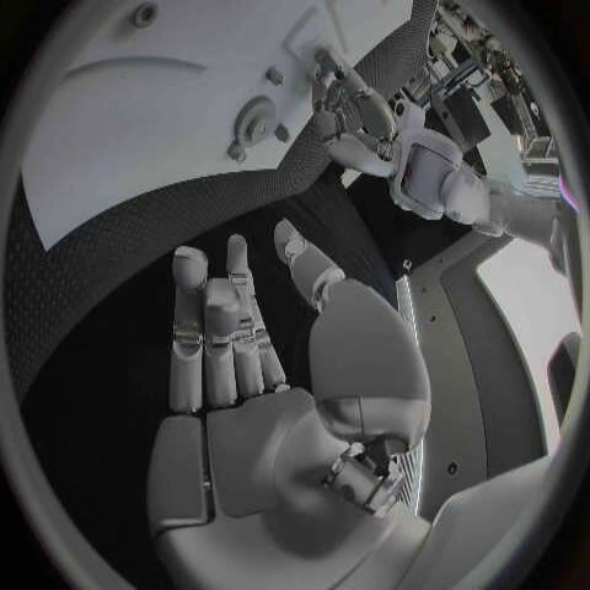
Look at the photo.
Q: Estimate the depth separation of the surface at (400, 289) relative to the surface at (189, 219). Report lengths in metres.
A: 1.88
Q: Estimate the depth separation of the surface at (433, 320) relative to the surface at (261, 124). Report lengths in metres.
A: 1.26
Q: Estimate the depth separation of the surface at (423, 241) relative to the surface at (428, 317). Report lengths in metres.
A: 0.39
Q: Distance from the surface at (400, 289) to the surface at (261, 124) (metres)?
A: 2.54
Q: distance from camera to the surface at (435, 257) (metres)?
A: 1.87
Q: How far from the surface at (189, 219) is the surface at (435, 257) (metres)?
A: 2.84
